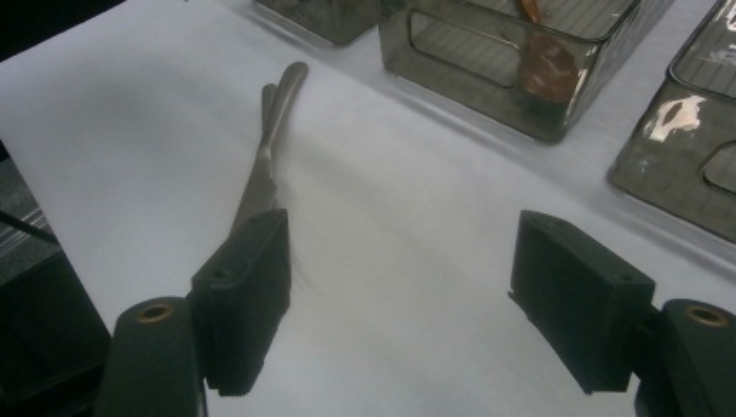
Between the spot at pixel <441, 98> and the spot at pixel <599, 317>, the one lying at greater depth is the spot at pixel <441, 98>.
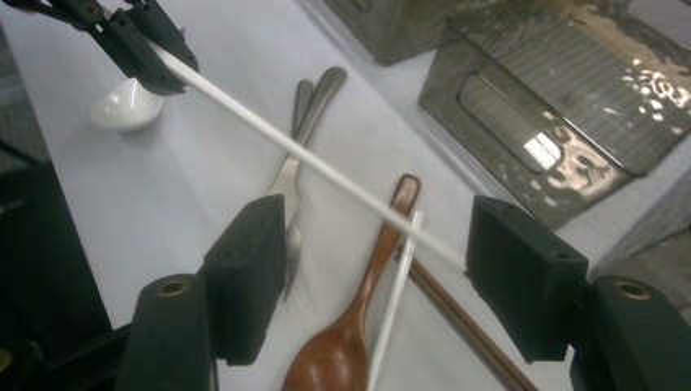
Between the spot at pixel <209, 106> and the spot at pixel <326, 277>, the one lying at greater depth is the spot at pixel <209, 106>.
